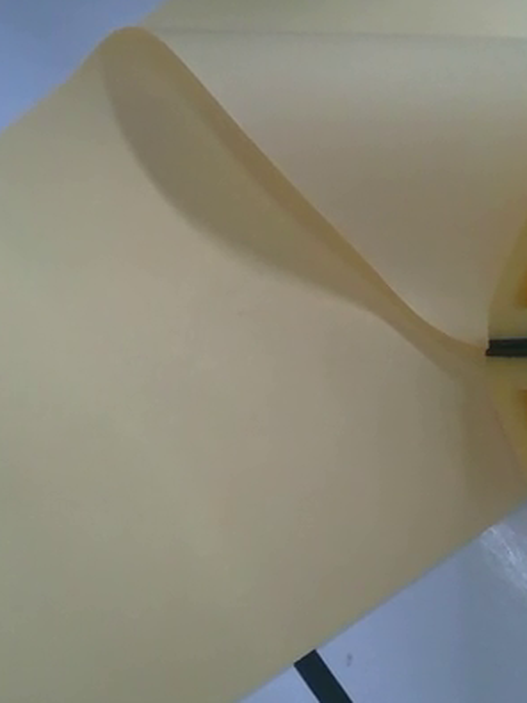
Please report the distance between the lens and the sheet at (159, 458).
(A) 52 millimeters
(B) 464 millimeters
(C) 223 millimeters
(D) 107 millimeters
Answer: D
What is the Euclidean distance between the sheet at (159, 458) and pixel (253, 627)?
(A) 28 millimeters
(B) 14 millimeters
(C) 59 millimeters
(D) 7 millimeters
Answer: A
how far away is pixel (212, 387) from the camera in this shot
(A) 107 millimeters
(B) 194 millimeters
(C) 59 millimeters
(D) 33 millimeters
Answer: A
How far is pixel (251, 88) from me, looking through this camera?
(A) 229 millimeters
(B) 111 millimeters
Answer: B
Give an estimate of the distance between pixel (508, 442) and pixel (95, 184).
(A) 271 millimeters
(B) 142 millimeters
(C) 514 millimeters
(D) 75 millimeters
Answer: D
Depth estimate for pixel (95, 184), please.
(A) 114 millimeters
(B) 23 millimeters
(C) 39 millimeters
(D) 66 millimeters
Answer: A
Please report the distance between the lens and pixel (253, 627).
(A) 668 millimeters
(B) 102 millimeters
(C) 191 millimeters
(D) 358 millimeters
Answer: B
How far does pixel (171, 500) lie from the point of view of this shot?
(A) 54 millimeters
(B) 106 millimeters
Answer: B
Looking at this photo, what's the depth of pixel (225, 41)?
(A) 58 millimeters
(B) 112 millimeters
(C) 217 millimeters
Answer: B
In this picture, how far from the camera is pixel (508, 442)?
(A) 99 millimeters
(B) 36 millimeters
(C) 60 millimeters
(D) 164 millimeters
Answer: A
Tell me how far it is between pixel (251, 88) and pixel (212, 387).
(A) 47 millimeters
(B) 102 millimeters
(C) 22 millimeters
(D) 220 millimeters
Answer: A
